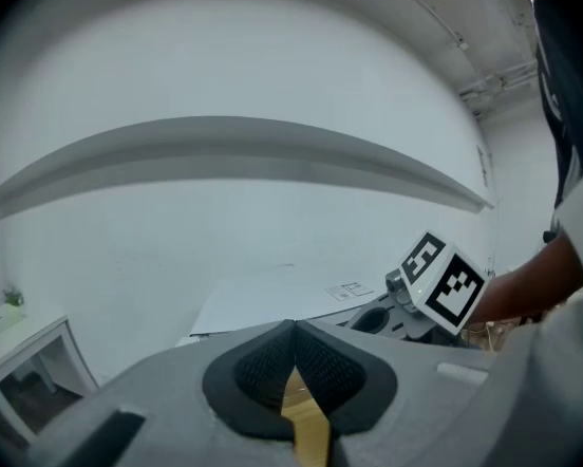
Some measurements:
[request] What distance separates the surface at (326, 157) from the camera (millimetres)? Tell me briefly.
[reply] The distance between the lens and the surface at (326, 157) is 658 millimeters.
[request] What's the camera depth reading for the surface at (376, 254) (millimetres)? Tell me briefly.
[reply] Measured from the camera, the surface at (376, 254) is 748 millimeters away.
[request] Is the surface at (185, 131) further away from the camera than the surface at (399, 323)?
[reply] Yes
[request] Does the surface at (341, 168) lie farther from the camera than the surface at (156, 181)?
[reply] Yes
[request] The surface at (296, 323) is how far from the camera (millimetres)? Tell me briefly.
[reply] The z-distance from the camera to the surface at (296, 323) is 97 millimeters.
